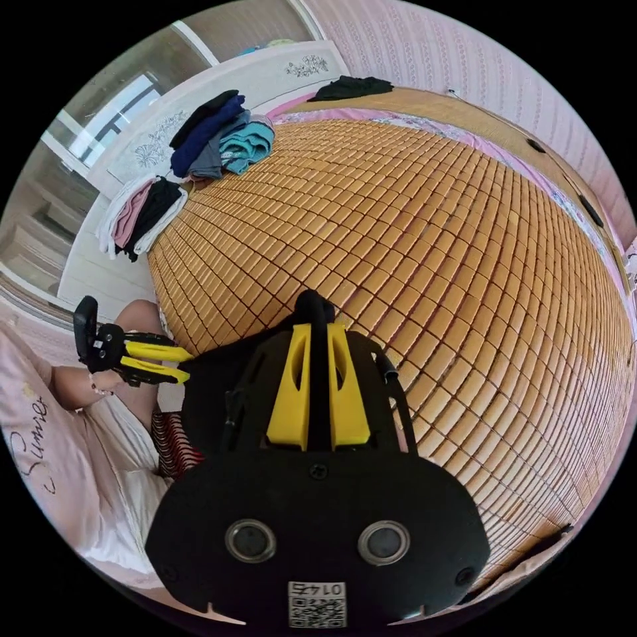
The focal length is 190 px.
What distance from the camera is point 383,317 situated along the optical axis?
7.62 inches

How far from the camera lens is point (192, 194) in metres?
0.472

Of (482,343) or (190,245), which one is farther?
(190,245)

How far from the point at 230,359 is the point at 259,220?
24.1cm

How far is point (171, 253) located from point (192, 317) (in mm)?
260

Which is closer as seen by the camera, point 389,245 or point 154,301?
point 389,245

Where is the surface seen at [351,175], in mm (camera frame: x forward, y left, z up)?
(270, -58, 266)

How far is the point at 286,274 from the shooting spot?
0.803 feet

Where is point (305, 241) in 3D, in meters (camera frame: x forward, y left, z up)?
(0.253, 0.019, 0.119)

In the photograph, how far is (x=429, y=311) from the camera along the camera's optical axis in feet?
0.591

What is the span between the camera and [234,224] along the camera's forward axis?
313 mm

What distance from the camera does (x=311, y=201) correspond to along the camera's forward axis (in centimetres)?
27.4

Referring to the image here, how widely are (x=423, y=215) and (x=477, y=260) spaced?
0.097 metres

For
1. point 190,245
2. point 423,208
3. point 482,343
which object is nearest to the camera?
point 482,343

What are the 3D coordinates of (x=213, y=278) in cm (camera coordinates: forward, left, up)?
(28.8, 18.2, 7.9)

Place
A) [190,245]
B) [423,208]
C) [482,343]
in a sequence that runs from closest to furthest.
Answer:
[482,343] < [423,208] < [190,245]

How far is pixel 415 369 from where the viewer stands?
168 mm

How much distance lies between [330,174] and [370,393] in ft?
1.234

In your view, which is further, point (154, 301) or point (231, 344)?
point (154, 301)

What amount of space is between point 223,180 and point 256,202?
25.5 cm

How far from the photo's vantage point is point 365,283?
210 mm

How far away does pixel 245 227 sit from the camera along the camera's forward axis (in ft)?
0.985

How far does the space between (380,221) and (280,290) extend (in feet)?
0.554
